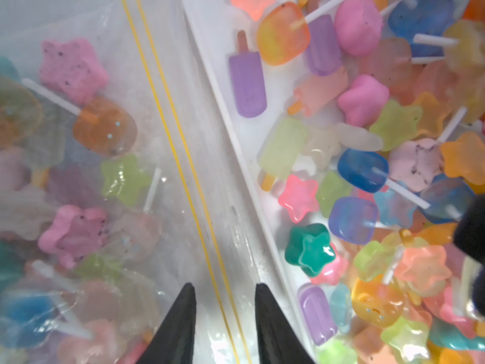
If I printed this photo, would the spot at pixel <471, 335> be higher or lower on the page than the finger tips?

Lower.

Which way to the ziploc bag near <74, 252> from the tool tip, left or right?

Left.

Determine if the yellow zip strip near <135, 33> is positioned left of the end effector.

Yes.

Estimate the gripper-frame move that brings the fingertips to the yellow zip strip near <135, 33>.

4.3 cm to the left; 10.2 cm up; 4.9 cm forward.

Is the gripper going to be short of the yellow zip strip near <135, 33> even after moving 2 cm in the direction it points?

Yes.

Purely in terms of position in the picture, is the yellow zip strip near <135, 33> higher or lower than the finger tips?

Higher.

